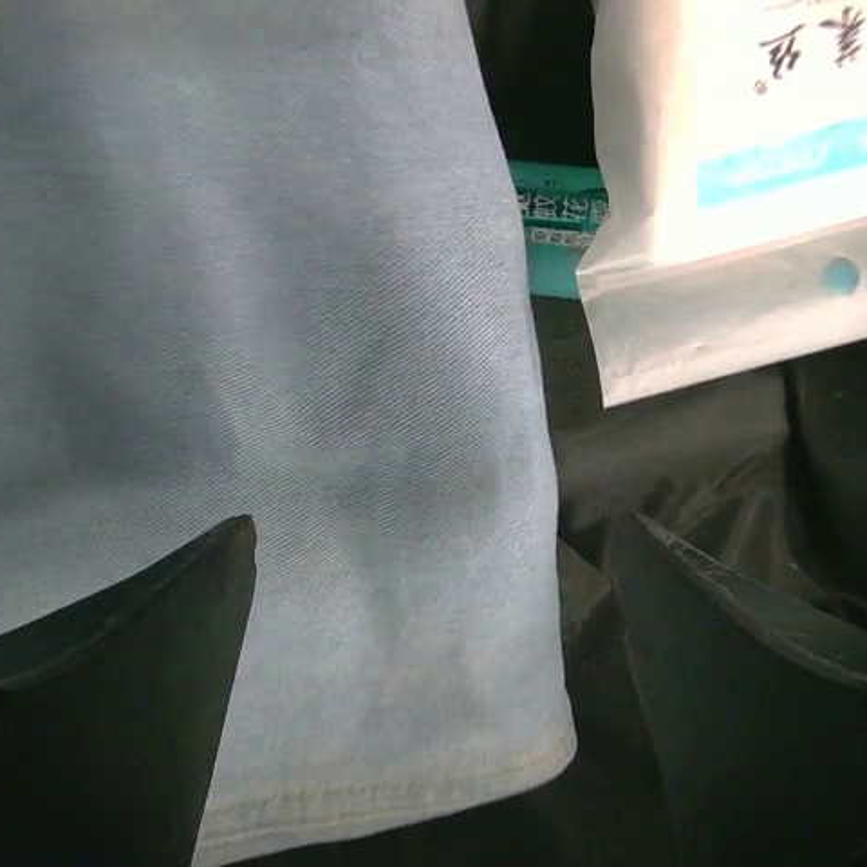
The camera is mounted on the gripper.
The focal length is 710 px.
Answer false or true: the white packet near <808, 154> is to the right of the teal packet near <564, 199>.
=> true
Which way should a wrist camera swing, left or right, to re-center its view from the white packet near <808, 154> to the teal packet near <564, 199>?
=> left
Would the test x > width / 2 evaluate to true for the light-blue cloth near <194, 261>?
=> no
